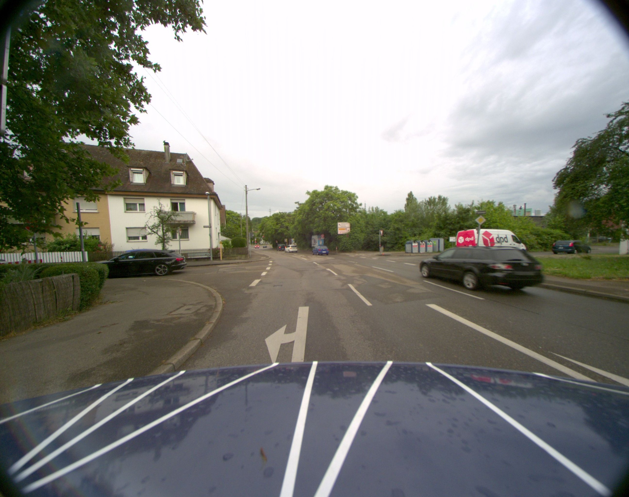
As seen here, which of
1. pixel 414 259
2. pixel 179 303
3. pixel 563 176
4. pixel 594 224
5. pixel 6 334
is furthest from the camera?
pixel 414 259

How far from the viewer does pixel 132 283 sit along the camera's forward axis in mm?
9939

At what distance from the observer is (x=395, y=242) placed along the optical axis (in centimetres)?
3694

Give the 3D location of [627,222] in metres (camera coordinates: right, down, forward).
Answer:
(12.71, -1.16, 8.99)

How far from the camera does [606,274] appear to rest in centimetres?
808

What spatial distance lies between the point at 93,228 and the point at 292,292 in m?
23.7

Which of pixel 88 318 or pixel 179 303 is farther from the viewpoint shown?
pixel 179 303

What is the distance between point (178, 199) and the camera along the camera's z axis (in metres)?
22.6

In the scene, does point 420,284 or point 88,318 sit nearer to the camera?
point 88,318

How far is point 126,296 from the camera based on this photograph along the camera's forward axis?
7.20m

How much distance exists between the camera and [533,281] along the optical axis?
5.45 meters

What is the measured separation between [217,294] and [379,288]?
6054 millimetres

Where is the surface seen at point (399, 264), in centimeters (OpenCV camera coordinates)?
(646, 107, 1696)

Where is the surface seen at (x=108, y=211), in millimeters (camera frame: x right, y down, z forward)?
(-19527, -3690, 20779)

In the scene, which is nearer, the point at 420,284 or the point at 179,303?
the point at 179,303

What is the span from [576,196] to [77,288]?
64.6ft

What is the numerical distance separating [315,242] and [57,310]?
147 feet

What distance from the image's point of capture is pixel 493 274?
6.47m

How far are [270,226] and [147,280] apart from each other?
61801 mm

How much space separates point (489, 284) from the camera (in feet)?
21.5

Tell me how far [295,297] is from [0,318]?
5805 mm

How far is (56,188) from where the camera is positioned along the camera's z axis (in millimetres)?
5205

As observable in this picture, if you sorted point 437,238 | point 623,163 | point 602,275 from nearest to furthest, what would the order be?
point 602,275, point 623,163, point 437,238
